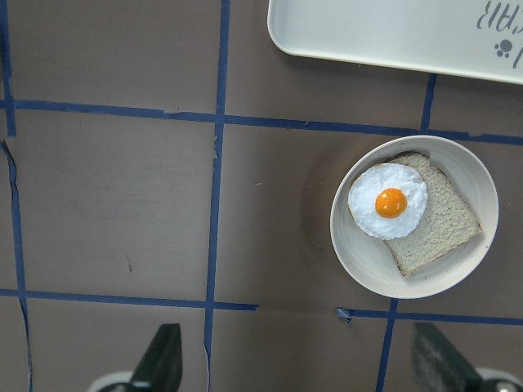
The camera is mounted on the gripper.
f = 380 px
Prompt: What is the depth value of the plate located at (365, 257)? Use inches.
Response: 18.7 inches

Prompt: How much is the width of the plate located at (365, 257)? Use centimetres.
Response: 20.0 centimetres

